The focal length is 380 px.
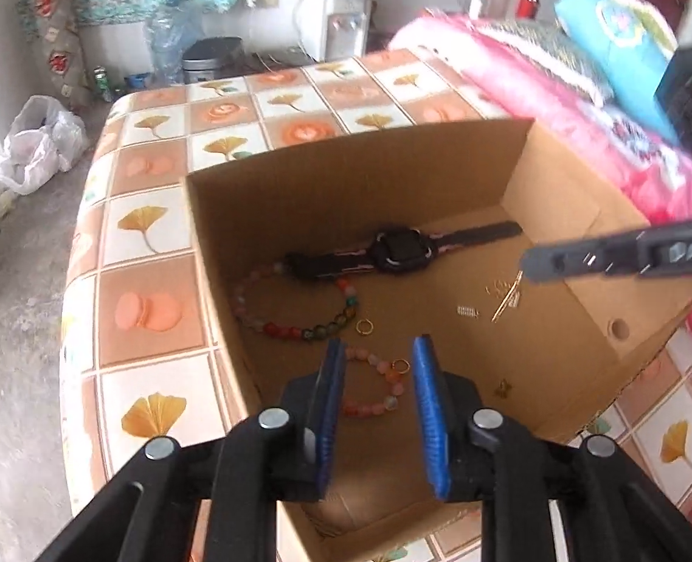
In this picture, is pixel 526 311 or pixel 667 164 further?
pixel 667 164

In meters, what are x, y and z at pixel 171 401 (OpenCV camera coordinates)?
(-0.125, 0.086, 0.237)

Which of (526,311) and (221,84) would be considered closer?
(526,311)

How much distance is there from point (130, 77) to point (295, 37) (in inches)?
34.81

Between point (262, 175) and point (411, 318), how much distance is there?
0.508 ft

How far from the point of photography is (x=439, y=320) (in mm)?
290

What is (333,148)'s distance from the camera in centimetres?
24.4

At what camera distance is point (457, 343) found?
0.279 m

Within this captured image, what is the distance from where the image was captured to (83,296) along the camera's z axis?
0.900 feet

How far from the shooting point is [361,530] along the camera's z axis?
18.4 cm

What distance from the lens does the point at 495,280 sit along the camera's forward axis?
0.317 metres

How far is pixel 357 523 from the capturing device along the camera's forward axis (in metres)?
0.198

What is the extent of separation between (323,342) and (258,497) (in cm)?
21.5

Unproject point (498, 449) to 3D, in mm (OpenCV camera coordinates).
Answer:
(31, 35, 67)

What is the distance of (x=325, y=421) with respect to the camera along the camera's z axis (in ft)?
0.269

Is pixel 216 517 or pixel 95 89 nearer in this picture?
pixel 216 517

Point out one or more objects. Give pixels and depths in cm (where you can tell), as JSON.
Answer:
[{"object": "multicoloured bead bracelet", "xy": [301, 319]}, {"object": "black watch", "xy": [398, 249], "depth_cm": 31.2}, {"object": "open cardboard box", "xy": [349, 166], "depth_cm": 26.2}, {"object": "pink bead bracelet", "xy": [374, 385]}, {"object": "pink blanket", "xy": [574, 118], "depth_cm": 43.8}, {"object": "table", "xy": [143, 312], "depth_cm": 27.3}]

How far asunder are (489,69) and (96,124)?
1.534 m
